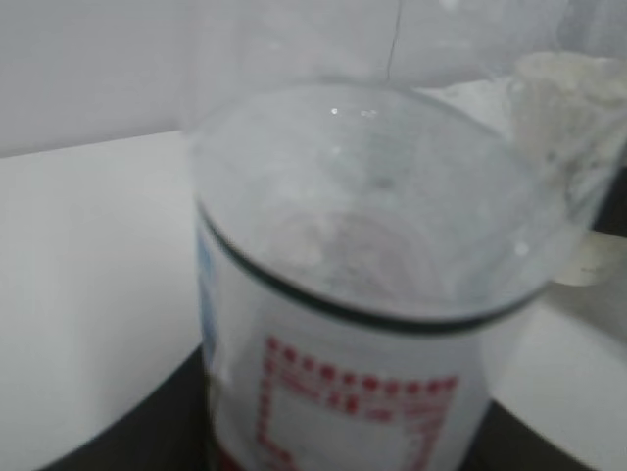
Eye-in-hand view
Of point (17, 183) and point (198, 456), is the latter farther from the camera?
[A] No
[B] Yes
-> A
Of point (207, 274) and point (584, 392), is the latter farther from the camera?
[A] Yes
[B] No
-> B
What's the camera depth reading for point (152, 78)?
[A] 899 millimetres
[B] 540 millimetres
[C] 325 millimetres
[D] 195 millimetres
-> C
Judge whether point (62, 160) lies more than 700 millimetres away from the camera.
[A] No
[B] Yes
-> A
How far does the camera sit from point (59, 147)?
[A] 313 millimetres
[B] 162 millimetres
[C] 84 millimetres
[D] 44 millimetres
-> A
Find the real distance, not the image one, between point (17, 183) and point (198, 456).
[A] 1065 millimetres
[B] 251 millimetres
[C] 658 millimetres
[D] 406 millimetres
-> B
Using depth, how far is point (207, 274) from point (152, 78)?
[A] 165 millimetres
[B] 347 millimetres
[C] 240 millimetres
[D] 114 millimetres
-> A
